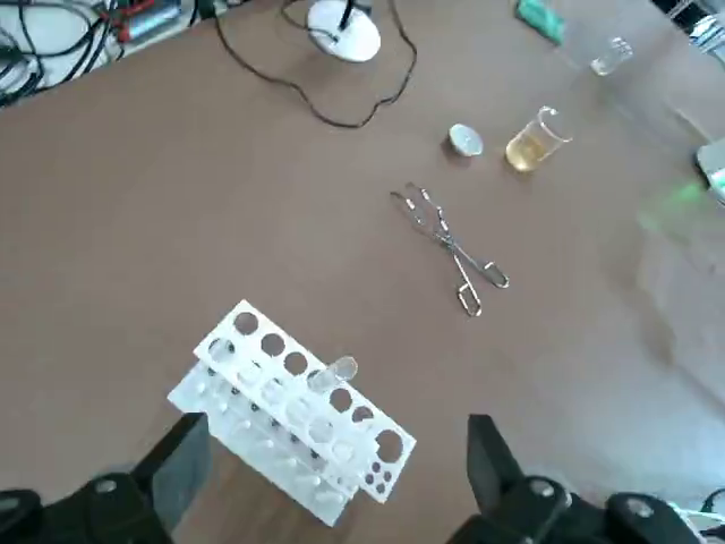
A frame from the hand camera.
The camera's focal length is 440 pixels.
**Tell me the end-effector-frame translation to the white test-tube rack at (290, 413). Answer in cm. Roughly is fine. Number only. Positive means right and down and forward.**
(-6, 10, 23)

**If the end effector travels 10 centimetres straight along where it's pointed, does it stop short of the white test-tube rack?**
Yep.

